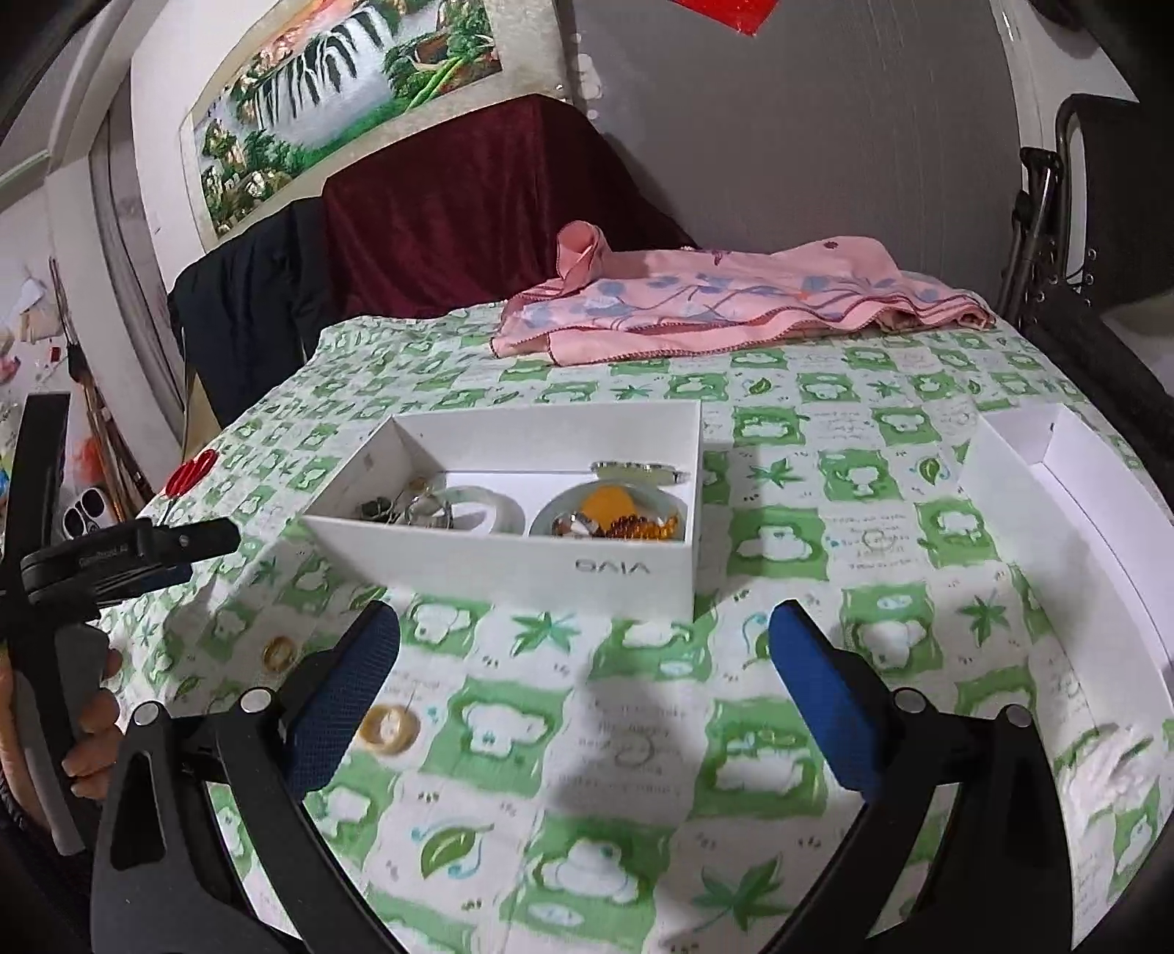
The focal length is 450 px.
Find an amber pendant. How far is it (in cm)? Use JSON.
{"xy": [615, 505], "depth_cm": 20.8}
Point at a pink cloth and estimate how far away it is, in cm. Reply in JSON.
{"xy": [734, 309], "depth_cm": 36.8}
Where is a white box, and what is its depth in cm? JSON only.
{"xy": [514, 569], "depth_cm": 16.8}
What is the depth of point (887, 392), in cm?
26.1
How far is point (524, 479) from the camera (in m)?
0.255
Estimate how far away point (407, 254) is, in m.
0.573
